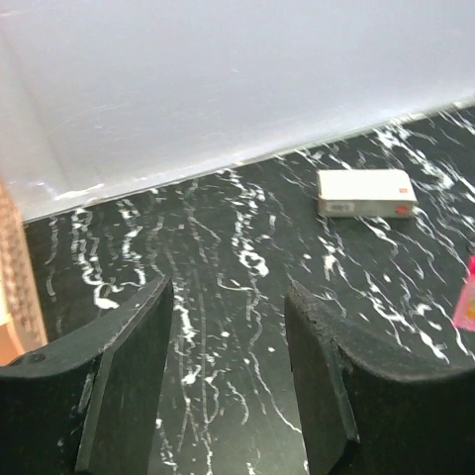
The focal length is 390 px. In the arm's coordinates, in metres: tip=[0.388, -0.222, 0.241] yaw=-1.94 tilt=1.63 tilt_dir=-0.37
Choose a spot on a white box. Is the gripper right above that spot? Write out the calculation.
White box: at (373, 193)
Going straight down, the gripper lands at: (243, 455)
Error right in the image ≈ 0.164 m
Error up in the image ≈ 0.278 m
Image right, in the arm's axes = (cos(yaw), sin(yaw)) = (cos(-1.94), sin(-1.94)) = (-0.361, -0.933)
Image up, in the arm's axes = (-sin(yaw), cos(yaw)) = (0.933, -0.361)
Move = error right × image right + error up × image up = 0.164 × (-0.361, -0.933) + 0.278 × (0.933, -0.361) = (0.200, -0.253) m
New position = tip + move = (0.388, -0.222) + (0.200, -0.253) = (0.588, -0.475) m
Length of the move = √(0.200² + (-0.253)²) = 0.323 m
Lined up (within 0.02 m)? 0.323 ≥ 0.02, so no
